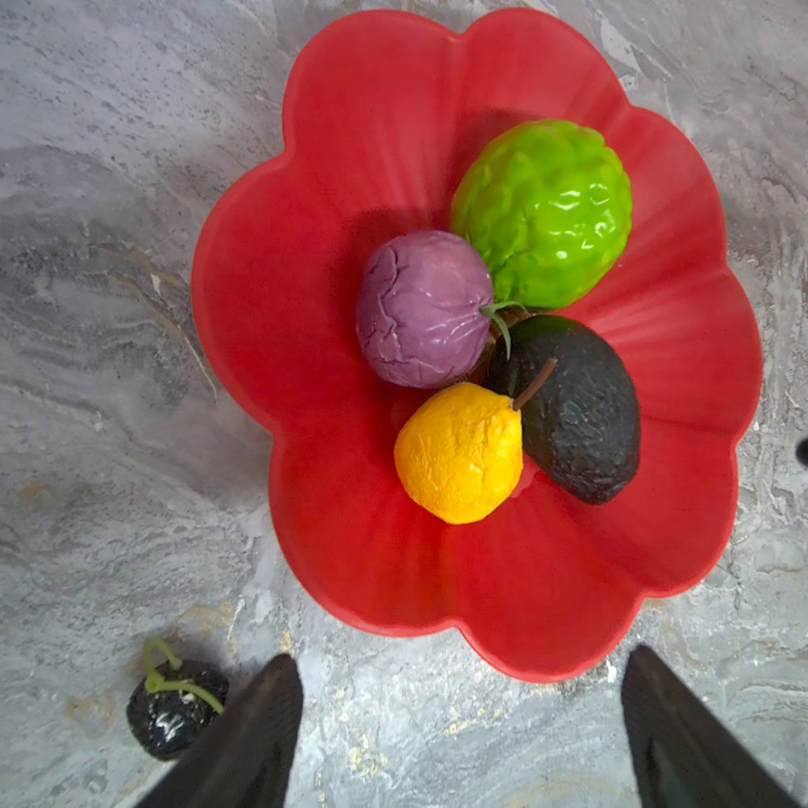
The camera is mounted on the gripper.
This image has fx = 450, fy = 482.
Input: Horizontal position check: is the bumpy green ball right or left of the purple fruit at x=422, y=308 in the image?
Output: right
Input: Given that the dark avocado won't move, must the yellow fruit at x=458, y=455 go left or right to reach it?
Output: right
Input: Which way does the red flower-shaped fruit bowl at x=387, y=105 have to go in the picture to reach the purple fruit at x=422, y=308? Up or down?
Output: down
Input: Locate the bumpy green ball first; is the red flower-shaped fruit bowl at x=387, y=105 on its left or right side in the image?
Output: left
